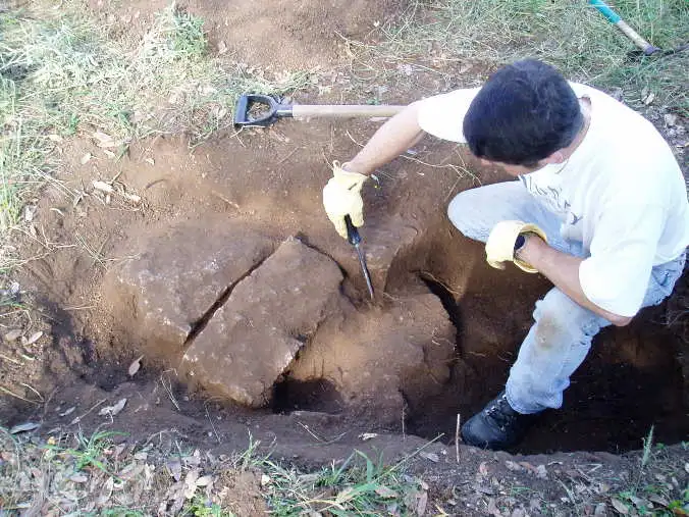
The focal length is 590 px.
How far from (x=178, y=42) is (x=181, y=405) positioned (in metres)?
2.24

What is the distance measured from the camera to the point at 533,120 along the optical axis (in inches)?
66.3

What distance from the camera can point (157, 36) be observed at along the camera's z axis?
3.65m

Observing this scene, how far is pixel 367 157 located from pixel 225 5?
1893 mm

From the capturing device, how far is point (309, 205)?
3.10 meters

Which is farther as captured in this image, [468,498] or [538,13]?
[538,13]

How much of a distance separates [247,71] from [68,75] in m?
1.07

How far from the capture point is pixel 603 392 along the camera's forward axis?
3.00m

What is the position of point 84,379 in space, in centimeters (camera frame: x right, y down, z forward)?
(-113, 53, 256)

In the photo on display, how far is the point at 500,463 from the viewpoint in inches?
87.4

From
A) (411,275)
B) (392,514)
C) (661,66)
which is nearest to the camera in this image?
(392,514)

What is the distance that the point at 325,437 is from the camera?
2.38 meters

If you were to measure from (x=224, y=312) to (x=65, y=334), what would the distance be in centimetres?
73

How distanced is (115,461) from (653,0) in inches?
170

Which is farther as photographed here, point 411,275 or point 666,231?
point 411,275

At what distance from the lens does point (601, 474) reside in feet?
7.11

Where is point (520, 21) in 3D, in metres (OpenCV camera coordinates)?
(1.18, -1.58, 3.94)

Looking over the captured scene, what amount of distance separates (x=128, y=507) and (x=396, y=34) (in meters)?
3.17

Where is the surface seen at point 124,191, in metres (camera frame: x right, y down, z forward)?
(-1.16, -0.35, 3.11)

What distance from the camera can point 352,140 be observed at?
326cm

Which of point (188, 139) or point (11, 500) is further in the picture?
point (188, 139)

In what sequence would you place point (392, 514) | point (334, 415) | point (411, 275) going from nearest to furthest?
point (392, 514) < point (334, 415) < point (411, 275)

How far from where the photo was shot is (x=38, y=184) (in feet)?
9.99
